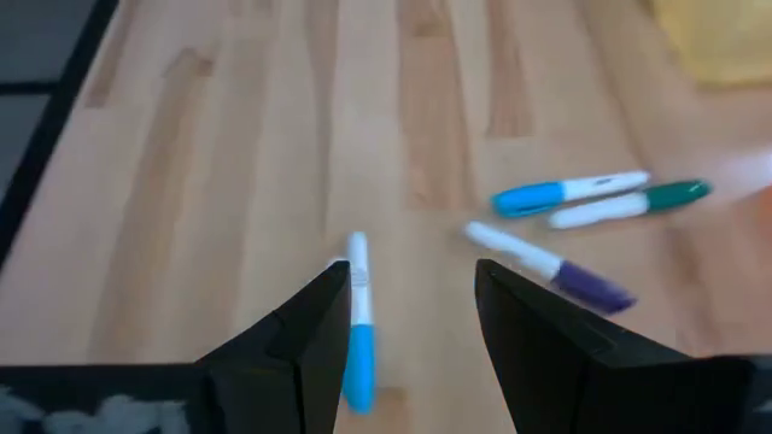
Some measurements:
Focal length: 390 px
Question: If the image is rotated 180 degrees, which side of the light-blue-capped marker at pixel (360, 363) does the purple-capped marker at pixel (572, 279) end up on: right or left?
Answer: left

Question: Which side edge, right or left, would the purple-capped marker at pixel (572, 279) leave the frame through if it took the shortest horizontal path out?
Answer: right

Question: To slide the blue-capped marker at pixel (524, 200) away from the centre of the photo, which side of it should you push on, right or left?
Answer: left

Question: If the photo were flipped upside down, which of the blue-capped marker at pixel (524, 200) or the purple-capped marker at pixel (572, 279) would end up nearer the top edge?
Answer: the purple-capped marker

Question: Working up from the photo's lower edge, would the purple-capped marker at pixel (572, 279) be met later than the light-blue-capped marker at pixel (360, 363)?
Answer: yes

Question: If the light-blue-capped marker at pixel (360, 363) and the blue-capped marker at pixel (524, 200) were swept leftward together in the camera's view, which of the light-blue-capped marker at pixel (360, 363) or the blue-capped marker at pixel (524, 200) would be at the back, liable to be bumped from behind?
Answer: the blue-capped marker

